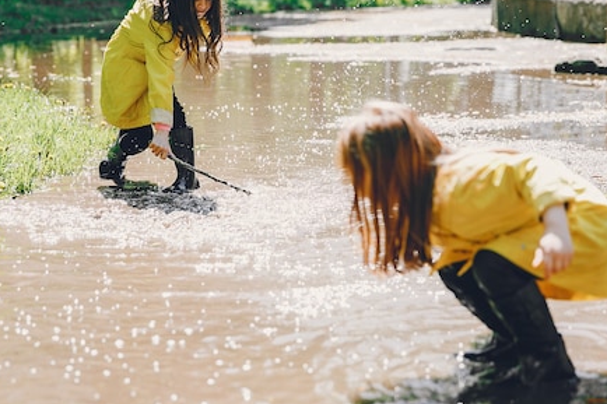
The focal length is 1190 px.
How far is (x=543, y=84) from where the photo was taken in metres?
11.2

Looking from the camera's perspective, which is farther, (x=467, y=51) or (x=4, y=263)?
(x=467, y=51)

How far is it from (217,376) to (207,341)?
0.35 m

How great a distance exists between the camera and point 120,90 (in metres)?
6.53

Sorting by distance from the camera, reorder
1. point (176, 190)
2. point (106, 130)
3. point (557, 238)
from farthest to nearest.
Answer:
point (106, 130) → point (176, 190) → point (557, 238)

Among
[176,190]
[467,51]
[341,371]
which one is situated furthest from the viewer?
[467,51]

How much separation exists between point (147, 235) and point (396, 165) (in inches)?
96.9

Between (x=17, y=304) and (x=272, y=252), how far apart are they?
1.23 meters

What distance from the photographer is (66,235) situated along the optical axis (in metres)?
5.59

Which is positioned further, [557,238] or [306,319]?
[306,319]

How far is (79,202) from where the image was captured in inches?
249

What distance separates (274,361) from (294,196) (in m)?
2.57

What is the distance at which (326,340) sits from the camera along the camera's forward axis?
4.09 m

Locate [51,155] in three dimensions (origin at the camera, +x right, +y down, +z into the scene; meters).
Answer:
(-1.52, -0.28, 7.18)

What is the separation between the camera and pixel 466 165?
3.43 metres

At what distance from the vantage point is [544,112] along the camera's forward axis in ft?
30.8

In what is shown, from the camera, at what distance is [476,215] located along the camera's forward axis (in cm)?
338

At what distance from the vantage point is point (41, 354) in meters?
3.97

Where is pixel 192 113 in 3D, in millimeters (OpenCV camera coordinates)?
(-903, -715, 9653)

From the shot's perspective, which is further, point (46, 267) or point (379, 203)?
point (46, 267)

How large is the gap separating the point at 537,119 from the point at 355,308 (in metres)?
4.97

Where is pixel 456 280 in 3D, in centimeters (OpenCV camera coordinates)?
(47, 24, 368)

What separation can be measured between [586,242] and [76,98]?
8048 mm
